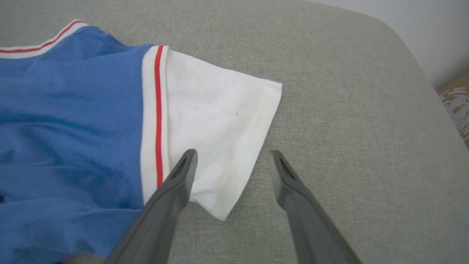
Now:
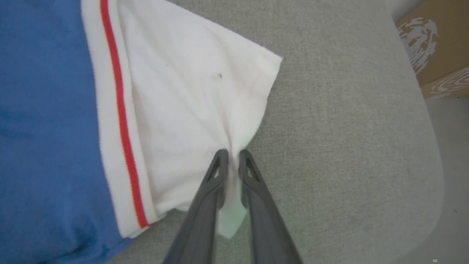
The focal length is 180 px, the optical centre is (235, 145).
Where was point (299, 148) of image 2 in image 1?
[376, 217]
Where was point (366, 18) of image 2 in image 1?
[421, 104]
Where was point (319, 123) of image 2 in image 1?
[391, 196]
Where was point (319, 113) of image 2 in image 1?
[391, 187]
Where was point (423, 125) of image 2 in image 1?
out of view
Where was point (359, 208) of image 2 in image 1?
out of view
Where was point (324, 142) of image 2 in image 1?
[397, 214]
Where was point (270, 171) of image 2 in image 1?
[353, 235]
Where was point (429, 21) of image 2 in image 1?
out of view
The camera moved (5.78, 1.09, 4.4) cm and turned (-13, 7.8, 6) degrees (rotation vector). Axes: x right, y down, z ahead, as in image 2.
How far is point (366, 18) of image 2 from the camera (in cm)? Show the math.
Same point in image 1: (421, 104)
Lens distortion: too large to triangulate
Depth ≈ 19.3 cm
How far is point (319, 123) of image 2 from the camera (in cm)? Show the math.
Same point in image 1: (391, 196)
Lens distortion: too large to triangulate
Depth ≈ 14.3 cm
